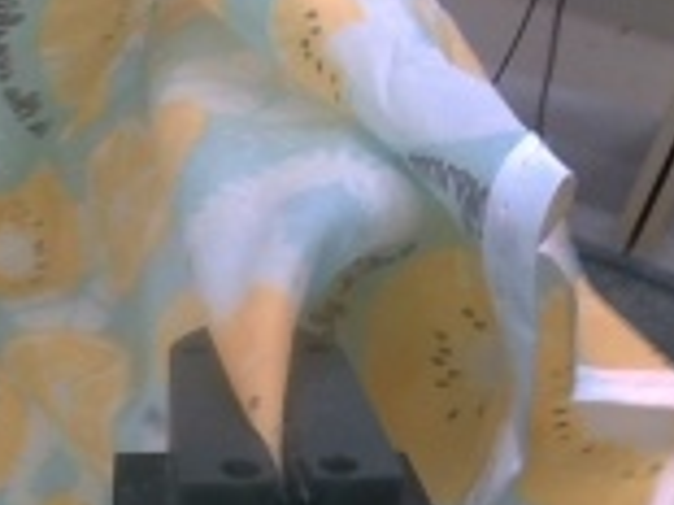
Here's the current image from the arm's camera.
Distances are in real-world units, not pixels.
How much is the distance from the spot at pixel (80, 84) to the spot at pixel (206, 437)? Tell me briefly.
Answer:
Approximately 101mm.
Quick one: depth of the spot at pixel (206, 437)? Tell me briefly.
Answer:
About 86mm from the camera.
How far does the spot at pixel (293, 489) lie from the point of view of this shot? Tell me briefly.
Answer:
Depth: 81mm.
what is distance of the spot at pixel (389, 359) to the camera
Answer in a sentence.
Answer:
Its depth is about 136mm.
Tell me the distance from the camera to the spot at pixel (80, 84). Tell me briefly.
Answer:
Close to 168mm.
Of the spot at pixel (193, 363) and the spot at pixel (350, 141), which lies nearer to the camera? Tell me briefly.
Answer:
Looks like the spot at pixel (193, 363).
